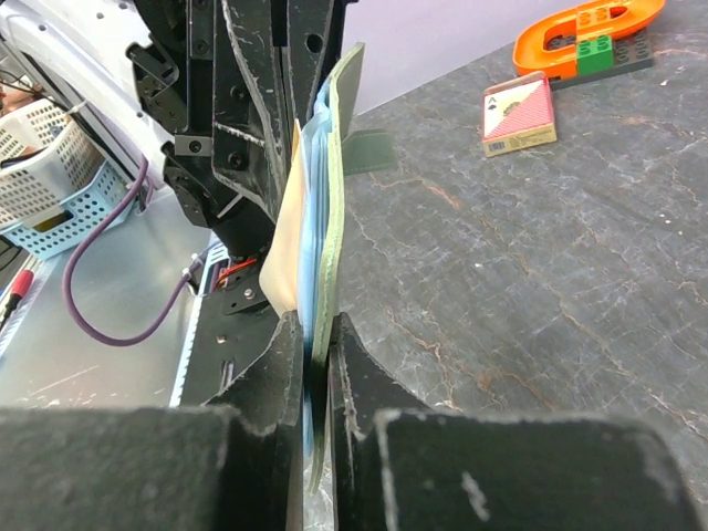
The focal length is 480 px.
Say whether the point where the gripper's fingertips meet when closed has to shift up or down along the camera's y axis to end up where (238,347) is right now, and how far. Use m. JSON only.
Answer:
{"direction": "down", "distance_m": 0.059}

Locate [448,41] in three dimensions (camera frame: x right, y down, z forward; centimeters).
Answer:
(13.6, -32.5, 70.3)

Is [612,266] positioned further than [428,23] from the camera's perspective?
No

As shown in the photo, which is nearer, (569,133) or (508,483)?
(508,483)

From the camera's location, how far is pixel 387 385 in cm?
9.0

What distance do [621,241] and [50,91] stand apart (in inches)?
29.84

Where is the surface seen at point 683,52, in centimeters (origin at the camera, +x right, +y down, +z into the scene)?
(31.2, -20.2, 47.2)

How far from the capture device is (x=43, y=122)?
0.913m

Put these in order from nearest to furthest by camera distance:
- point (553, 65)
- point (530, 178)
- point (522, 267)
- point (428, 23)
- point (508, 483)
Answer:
point (508, 483) → point (522, 267) → point (530, 178) → point (553, 65) → point (428, 23)

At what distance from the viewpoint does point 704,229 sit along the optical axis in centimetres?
33.1

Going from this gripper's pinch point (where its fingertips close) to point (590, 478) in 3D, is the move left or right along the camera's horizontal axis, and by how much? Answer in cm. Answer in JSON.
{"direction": "right", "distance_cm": 2.7}

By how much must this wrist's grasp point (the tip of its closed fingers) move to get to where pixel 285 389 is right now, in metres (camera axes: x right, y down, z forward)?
(-0.001, 0.005, -0.063)

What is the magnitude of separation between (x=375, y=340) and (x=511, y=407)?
117mm

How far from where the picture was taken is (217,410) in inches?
1.41

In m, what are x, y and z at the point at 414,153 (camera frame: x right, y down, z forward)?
(0.068, -0.128, 0.550)

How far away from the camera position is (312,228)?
118 millimetres

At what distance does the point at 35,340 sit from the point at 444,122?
603 millimetres

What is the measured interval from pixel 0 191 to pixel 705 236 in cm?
85.5

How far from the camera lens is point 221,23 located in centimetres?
20.1

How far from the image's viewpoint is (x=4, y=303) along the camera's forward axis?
735mm

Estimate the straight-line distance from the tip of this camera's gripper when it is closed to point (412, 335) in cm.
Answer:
22.9

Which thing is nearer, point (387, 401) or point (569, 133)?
point (387, 401)

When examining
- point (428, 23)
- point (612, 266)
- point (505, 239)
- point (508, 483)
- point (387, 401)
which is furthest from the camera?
point (428, 23)

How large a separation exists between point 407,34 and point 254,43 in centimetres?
57.2

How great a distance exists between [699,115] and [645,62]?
102 millimetres

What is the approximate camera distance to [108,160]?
0.758 metres

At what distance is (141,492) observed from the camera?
3.0 centimetres
